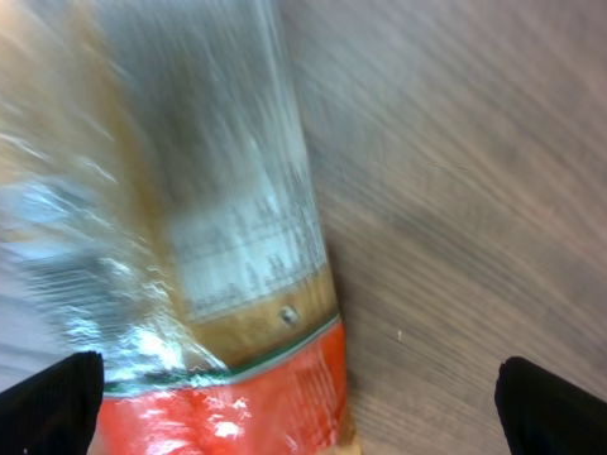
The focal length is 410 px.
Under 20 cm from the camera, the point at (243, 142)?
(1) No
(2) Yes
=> 2
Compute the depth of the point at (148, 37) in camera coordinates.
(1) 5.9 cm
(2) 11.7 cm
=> 2
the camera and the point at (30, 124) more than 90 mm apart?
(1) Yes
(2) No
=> 1
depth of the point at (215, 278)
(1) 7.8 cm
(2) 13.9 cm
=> 2
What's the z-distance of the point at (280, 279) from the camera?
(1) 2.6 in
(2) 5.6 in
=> 2
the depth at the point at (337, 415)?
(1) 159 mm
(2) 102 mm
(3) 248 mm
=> 1
